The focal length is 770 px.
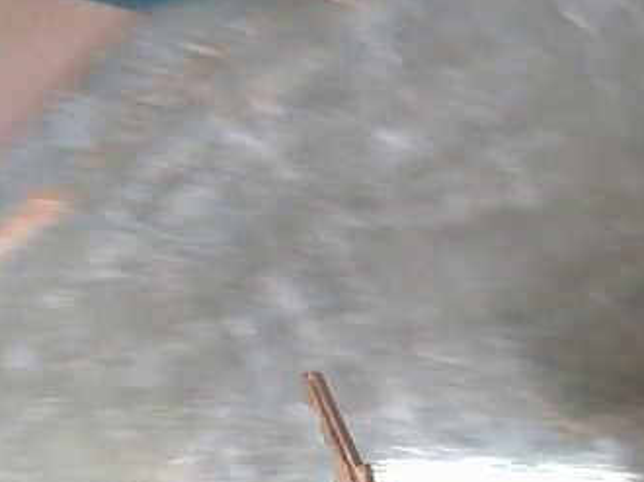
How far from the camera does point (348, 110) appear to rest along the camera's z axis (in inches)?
5.12

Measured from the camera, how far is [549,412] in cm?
11.6

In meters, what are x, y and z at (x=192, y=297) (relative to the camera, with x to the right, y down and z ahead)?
(-0.025, 0.011, 0.154)

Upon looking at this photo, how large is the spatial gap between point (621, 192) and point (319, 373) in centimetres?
6.3

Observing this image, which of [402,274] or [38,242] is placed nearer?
[402,274]

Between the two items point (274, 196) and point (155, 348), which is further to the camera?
point (155, 348)

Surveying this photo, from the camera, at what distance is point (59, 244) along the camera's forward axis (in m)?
0.173

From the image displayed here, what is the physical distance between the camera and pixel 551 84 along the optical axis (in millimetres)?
111

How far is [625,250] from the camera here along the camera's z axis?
0.351ft

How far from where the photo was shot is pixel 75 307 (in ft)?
0.568

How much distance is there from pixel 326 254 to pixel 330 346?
1.7 centimetres

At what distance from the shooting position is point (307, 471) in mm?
144

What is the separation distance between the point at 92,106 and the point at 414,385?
0.286 feet

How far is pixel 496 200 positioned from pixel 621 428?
0.040 m

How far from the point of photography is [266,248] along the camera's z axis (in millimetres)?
143

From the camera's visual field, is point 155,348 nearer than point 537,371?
No

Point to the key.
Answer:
(354,475)

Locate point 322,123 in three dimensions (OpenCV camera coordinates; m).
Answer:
(0.000, -0.020, 0.133)
